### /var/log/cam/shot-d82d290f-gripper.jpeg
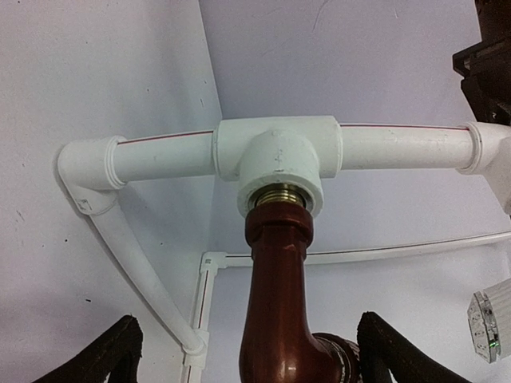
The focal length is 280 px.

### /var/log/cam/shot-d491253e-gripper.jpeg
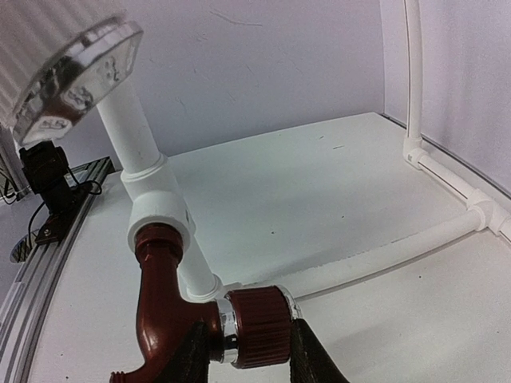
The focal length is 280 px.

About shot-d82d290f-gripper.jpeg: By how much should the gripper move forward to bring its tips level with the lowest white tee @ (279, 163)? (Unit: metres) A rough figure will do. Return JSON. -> {"result_m": 0.04}
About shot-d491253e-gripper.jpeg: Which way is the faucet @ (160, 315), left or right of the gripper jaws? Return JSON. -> {"result": "left"}
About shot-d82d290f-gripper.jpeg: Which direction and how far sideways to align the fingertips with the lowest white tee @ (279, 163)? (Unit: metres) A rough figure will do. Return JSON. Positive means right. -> {"right_m": 0.01}
